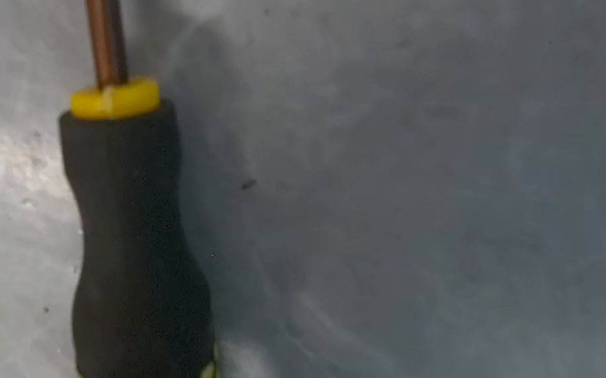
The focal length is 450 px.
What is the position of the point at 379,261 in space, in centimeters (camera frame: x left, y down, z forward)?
(-1.3, 1.3, 9.3)

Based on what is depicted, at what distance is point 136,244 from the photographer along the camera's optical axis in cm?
6.3

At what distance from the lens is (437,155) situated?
0.281ft

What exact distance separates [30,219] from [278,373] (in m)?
0.063

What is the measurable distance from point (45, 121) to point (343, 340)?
7.3 centimetres

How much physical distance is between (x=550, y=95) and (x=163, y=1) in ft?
0.201

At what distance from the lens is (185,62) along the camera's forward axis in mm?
72

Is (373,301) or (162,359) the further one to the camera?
(373,301)

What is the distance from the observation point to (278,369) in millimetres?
101

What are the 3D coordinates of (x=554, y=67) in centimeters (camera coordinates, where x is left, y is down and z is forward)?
(-3.5, -1.7, 8.3)

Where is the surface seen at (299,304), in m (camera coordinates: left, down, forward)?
(0.002, 0.022, 0.095)

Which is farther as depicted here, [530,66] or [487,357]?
[487,357]

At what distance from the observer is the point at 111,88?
2.31 inches

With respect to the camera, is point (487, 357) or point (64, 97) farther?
point (487, 357)

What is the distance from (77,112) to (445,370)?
3.52 inches

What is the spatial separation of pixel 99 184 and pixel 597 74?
7.5 centimetres

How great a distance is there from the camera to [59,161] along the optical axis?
0.075 metres

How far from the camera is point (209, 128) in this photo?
0.077 metres

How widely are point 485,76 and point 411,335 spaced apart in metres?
0.049

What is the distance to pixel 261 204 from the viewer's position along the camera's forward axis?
85 millimetres

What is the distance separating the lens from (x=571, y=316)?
0.339 feet
